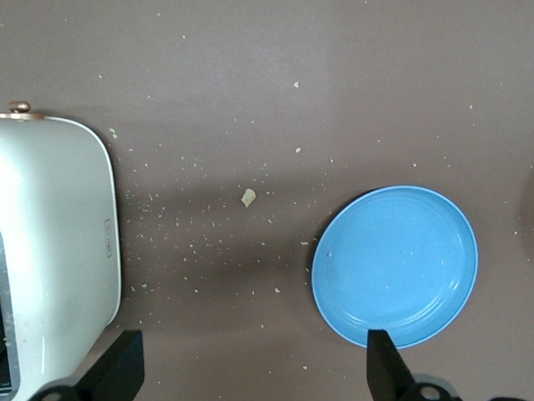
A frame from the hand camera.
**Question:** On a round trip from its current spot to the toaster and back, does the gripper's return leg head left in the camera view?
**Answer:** no

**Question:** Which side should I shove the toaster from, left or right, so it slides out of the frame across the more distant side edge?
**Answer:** left

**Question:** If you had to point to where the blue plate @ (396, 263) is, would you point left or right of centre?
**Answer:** right

